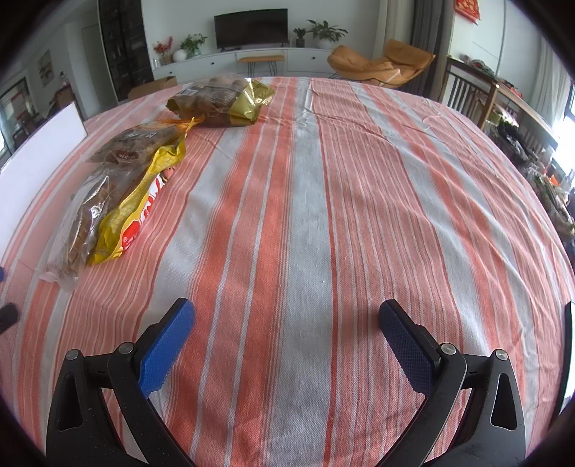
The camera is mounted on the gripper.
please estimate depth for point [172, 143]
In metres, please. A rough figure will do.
0.18
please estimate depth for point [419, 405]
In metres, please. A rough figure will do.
0.08
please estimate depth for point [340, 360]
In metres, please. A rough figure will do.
0.10
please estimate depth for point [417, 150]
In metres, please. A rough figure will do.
0.22
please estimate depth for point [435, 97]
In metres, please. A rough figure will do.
1.51
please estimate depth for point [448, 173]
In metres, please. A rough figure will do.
0.19
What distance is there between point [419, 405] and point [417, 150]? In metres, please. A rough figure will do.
0.25
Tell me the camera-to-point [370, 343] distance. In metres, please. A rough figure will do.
0.10
